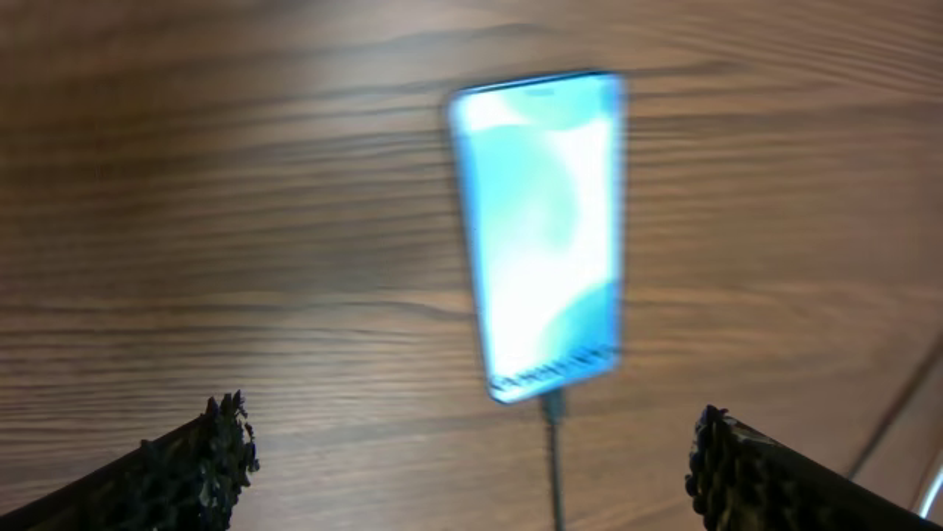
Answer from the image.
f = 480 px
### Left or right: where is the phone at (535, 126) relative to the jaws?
Should be right.

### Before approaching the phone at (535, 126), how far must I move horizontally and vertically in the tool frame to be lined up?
Shift 1.1 in to the right and 1.4 in up.

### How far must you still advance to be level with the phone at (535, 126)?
5.4 in more.

